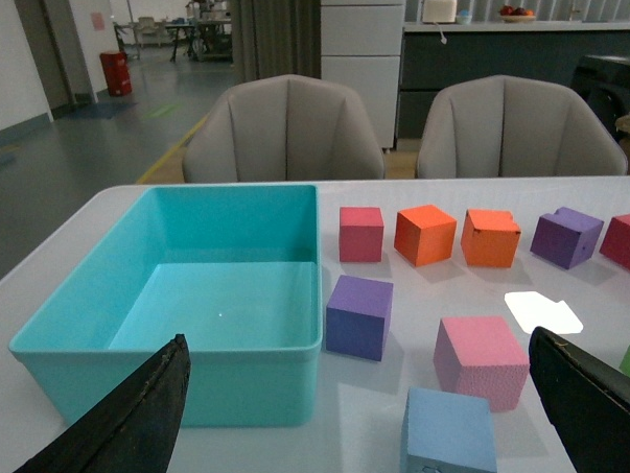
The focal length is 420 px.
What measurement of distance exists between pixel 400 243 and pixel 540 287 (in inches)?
7.46

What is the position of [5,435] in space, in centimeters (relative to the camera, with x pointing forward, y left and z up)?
(35.9, 27.4, -17.7)

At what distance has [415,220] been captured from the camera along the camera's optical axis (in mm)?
569

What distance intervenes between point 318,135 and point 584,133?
624mm

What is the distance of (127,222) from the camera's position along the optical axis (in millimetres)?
509

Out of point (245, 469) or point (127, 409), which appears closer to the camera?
point (127, 409)

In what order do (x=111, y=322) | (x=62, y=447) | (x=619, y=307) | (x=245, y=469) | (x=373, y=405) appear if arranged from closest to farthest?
(x=62, y=447) < (x=245, y=469) < (x=373, y=405) < (x=111, y=322) < (x=619, y=307)

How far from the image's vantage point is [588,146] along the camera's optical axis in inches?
38.14

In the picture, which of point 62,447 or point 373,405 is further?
point 373,405

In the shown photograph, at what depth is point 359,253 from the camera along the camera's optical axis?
0.587 m

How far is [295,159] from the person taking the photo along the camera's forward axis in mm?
1061

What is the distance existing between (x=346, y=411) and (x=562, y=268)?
15.37 inches

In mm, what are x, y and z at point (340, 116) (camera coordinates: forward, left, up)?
(1008, -60, 288)

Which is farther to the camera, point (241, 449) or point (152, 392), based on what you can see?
point (241, 449)

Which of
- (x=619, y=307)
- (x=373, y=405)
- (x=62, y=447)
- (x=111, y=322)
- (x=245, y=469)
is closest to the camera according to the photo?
(x=62, y=447)

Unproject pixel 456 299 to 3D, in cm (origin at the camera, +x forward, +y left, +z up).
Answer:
(52.3, -17.7, -7.9)

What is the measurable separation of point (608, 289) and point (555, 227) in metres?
0.102

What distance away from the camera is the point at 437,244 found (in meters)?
0.577

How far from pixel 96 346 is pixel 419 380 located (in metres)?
0.330

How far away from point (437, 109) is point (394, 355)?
747 mm

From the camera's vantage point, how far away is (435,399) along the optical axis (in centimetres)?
31.3

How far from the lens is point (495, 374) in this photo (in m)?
0.347

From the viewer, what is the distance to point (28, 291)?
1.788ft
